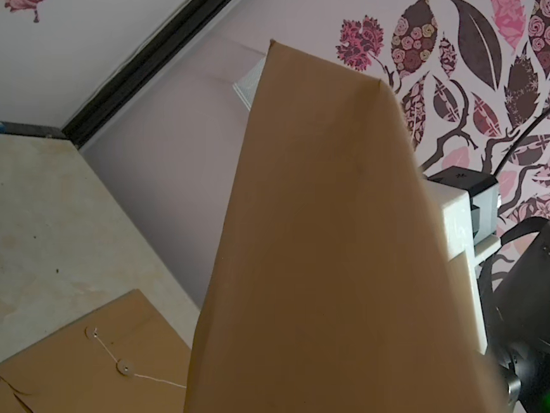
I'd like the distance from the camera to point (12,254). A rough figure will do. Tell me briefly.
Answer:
Around 60 cm.
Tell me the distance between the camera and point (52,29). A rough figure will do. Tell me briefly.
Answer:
Roughly 70 cm.
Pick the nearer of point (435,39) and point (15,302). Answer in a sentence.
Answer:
Point (15,302) is closer.
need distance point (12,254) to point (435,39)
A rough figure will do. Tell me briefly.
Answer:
~66 cm
